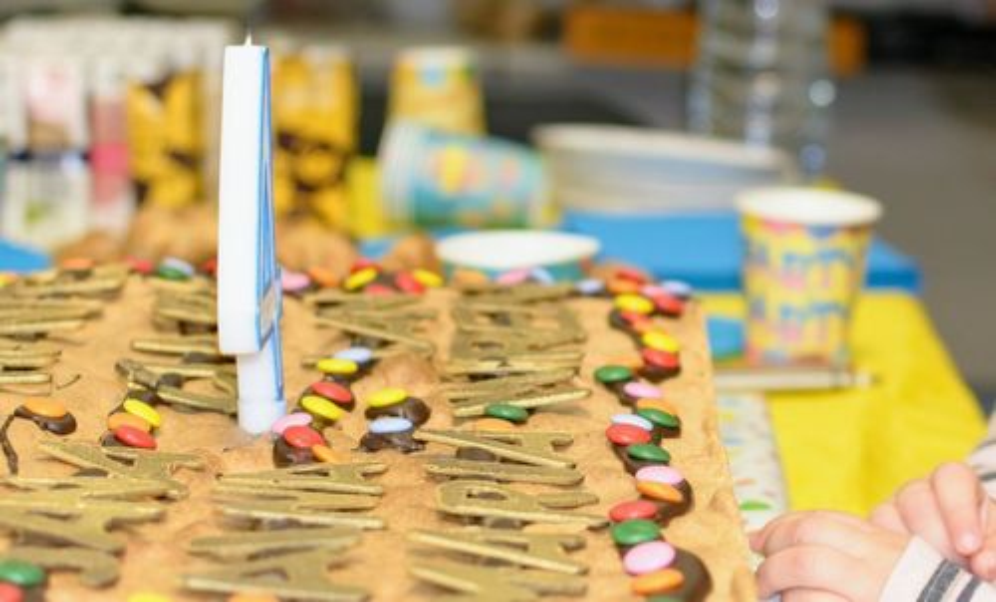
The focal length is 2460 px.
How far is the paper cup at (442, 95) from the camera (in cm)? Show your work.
Endpoints: (388, 90), (482, 90)
Actual size: about 6.4 cm
Apparent size = 482 - 388 = 94 px
Depth = focal length * actual size / apparent size = 2460 * 6.4 / 94 = 167.5 cm
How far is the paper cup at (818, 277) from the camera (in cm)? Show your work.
Endpoints: (806, 187), (806, 366)
Actual size: about 8.3 cm
Apparent size = 366 - 187 = 179 px
Depth = focal length * actual size / apparent size = 2460 * 8.3 / 179 = 114.1 cm
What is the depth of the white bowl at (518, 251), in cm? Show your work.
Endpoints: (436, 248), (595, 256)
Actual size: about 7.2 cm
Apparent size = sqrt((595 - 436)^2 + (256 - 248)^2) = 159 px
Depth = focal length * actual size / apparent size = 2460 * 7.2 / 159 = 111.4 cm
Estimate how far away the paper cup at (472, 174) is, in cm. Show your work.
Endpoints: (379, 174), (544, 176)
Actual size: about 9.9 cm
Apparent size = sqrt((544 - 379)^2 + (176 - 174)^2) = 165 px
Depth = focal length * actual size / apparent size = 2460 * 9.9 / 165 = 147.6 cm
